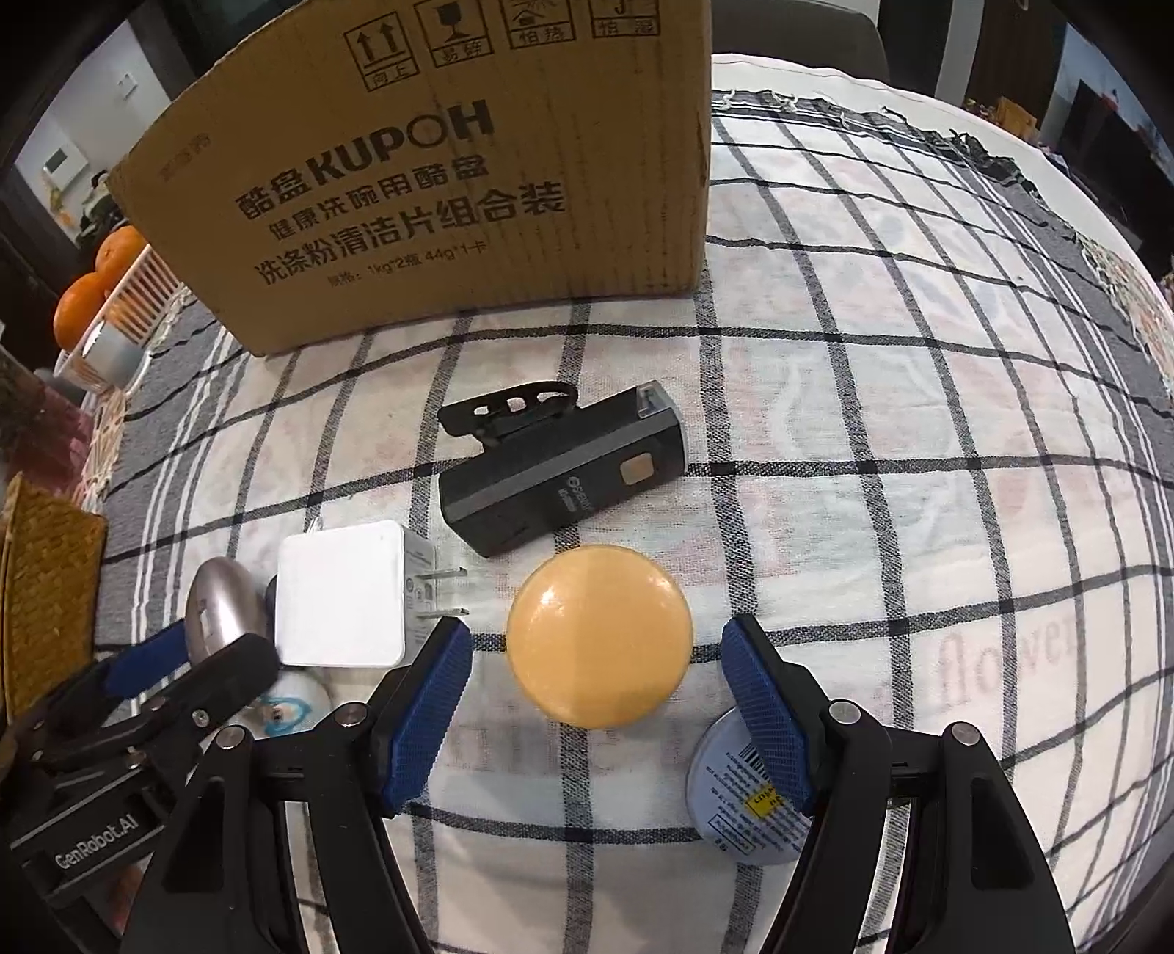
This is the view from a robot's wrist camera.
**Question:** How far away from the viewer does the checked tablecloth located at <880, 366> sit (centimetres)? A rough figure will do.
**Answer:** about 15 centimetres

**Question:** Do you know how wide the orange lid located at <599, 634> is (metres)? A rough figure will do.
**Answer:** about 0.04 metres

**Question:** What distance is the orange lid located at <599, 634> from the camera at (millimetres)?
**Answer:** about 91 millimetres

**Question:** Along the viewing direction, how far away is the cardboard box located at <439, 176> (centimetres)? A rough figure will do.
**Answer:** about 11 centimetres

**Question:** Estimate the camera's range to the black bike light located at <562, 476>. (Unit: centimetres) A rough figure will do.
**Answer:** about 12 centimetres

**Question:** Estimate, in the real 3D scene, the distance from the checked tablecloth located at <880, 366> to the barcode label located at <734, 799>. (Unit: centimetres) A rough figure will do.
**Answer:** about 16 centimetres

